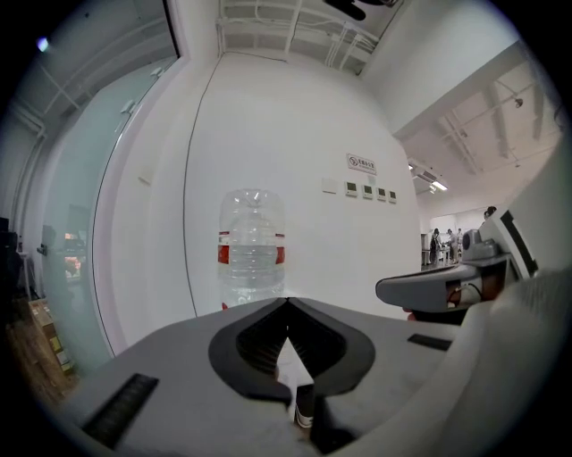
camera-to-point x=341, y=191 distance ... 78.6 cm
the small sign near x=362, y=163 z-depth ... 84.9 cm
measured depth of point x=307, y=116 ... 79.8 cm
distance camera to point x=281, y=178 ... 71.5 cm
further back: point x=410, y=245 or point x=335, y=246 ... point x=410, y=245
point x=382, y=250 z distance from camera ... 81.3 cm
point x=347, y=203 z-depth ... 78.5 cm
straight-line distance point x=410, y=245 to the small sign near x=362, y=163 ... 77.4 cm
